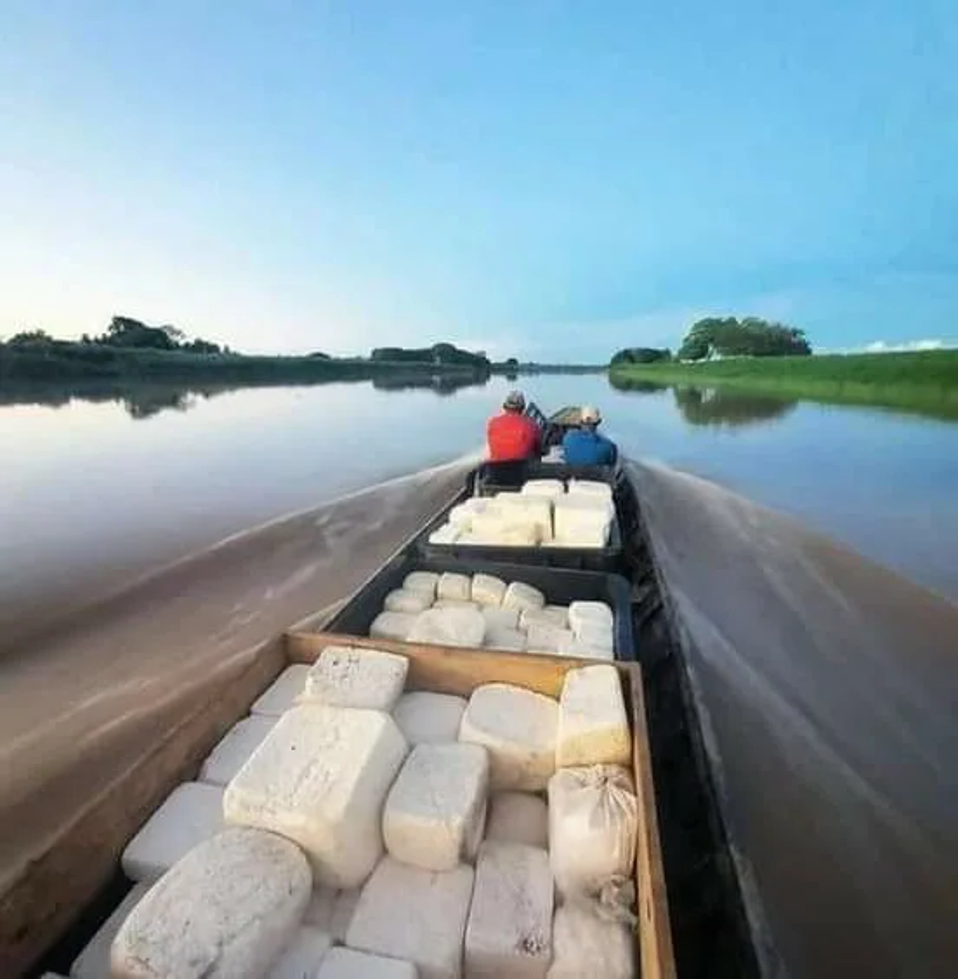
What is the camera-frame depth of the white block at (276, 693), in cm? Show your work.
Edge pixels: (308, 664), (261, 715)
Physical span across the view ≈ 29.3 cm
Span in pixels = √((308 - 261)² + (715 - 664)²) = 69 px
Focal length ≈ 550 px
Depth = focal length × physical span / span in pixels = 550 × 29.3 / 69 = 233.6 cm
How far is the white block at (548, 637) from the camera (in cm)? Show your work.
Edge pixels: (526, 637), (570, 641)
Physical span across the view ≈ 23.3 cm
Span in pixels = √((570 - 526)² + (641 - 637)²) = 44 px
Depth = focal length × physical span / span in pixels = 550 × 23.3 / 44 = 291.2 cm
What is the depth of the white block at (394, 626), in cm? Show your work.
Edge pixels: (370, 636), (419, 613)
Physical span across the view ≈ 30.6 cm
Span in pixels = √((419 - 370)² + (636 - 613)²) = 54 px
Depth = focal length × physical span / span in pixels = 550 × 30.6 / 54 = 311.7 cm
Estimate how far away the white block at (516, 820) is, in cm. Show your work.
Edge pixels: (486, 820), (547, 820)
Physical span across the view ≈ 20.5 cm
Span in pixels = 547 - 486 = 61 px
Depth = focal length × physical span / span in pixels = 550 × 20.5 / 61 = 184.8 cm
